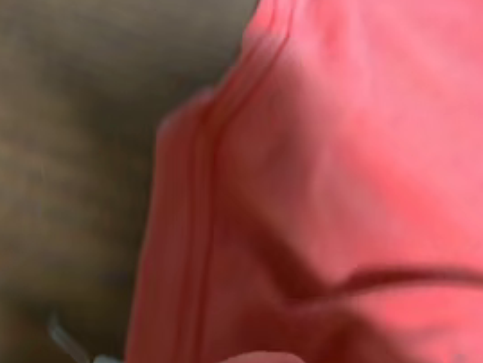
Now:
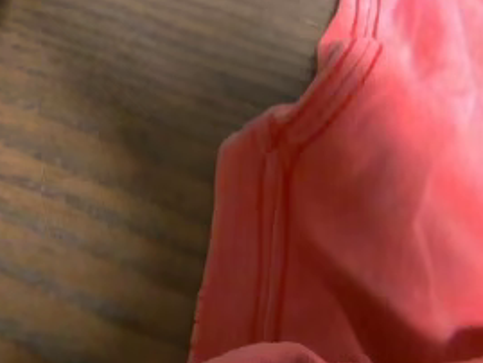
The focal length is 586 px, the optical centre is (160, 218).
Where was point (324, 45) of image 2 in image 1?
[245, 39]
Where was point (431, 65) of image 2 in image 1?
[334, 52]
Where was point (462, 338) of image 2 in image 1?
[354, 276]
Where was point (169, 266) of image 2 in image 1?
[118, 227]
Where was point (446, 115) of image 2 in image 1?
[351, 95]
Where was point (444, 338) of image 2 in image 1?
[340, 277]
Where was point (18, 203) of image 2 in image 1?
out of view
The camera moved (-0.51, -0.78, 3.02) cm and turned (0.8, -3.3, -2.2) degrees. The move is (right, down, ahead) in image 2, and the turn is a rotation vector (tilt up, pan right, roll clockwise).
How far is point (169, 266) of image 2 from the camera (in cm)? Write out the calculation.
Match in image 1: (118, 227)
Lens distortion: small
Without the rotation = (118, 227) rotated by (-0.8, 3.3, 2.2) degrees = (151, 234)
Shift in y = 234 − 266 = -32 px
Pixels from centre = 234 − 218 = 16 px
Depth = (focal length × move down − pixels from centre × move ahead) / shift = (586 × (-0.78) − 16 × 3.02) / (-32) = (-457.08 − 48.32) / (-32) = -505.4 / (-32) = 15.8 cm
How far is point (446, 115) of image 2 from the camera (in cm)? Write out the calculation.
Match in image 1: (351, 95)
Lens distortion: small
Without the rotation = (351, 95) rotated by (-0.8, 3.3, 2.2) degrees = (393, 109)
Shift in x = 393 − 446 = -53 px
Pixels from centre = 393 − 160 = 233 px
Depth = (focal length × move right − pixels from centre × move ahead) / shift = (586 × (-0.51) − 233 × 3.02) / (-53) = (-298.86 − 703.66) / (-53) = -1002.52 / (-53) = 18.9 cm
